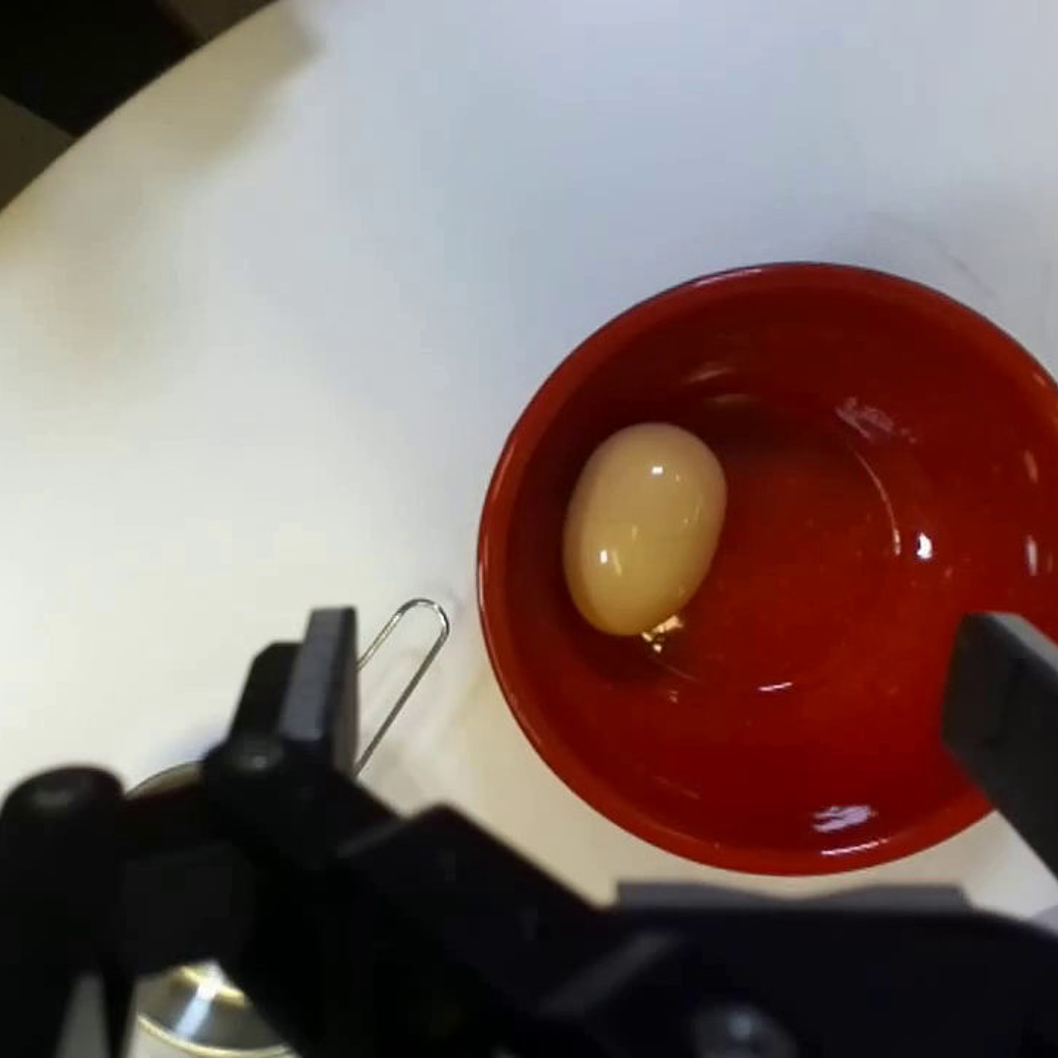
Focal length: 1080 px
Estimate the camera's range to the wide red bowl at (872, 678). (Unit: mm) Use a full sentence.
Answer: The depth of the wide red bowl at (872, 678) is 336 millimetres.
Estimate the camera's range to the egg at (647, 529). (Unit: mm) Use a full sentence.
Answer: The depth of the egg at (647, 529) is 321 millimetres.
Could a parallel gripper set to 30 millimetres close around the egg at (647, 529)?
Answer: no
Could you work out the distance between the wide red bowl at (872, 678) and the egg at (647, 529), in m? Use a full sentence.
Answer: The egg at (647, 529) lies at a distance from the wide red bowl at (872, 678) of about 0.087 metres.
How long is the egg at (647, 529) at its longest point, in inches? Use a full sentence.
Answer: The estimated length of the egg at (647, 529) is 2.6 inches.
